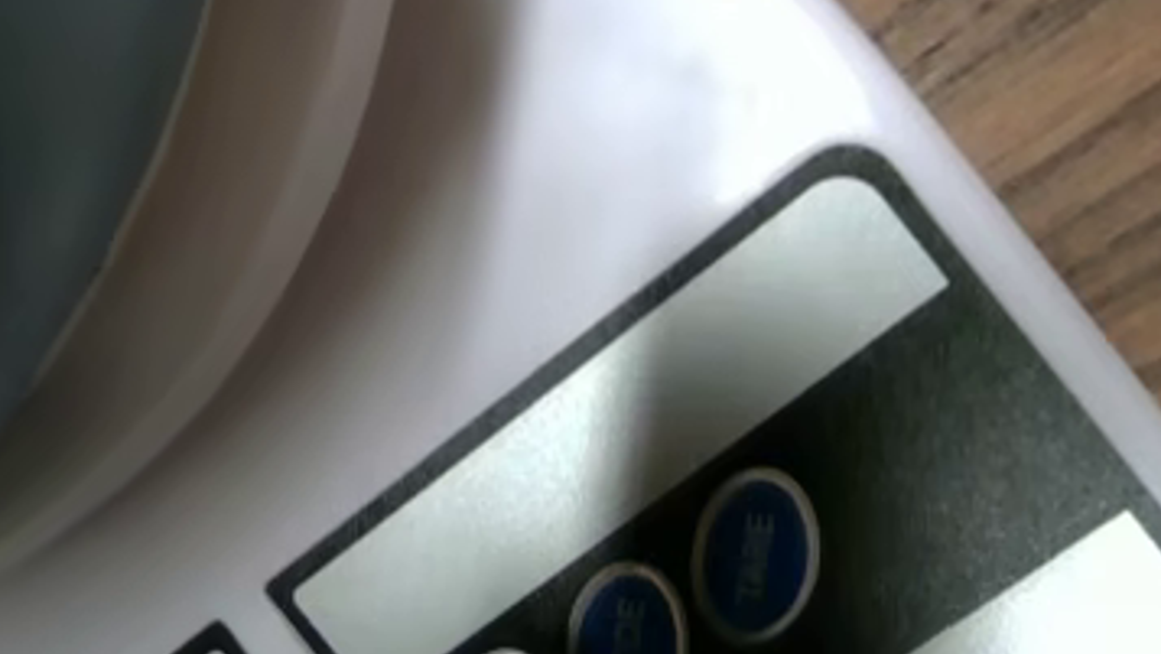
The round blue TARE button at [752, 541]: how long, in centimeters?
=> 1.5 centimeters, roughly.
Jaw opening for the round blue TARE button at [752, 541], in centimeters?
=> I'd estimate 1.1 centimeters.
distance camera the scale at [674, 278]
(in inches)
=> Estimated at 3.6 inches.
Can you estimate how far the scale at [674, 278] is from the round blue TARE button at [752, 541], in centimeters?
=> Somewhere around 2.4 centimeters.
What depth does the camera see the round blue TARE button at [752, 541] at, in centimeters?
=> It's roughly 9.3 centimeters from the lens.
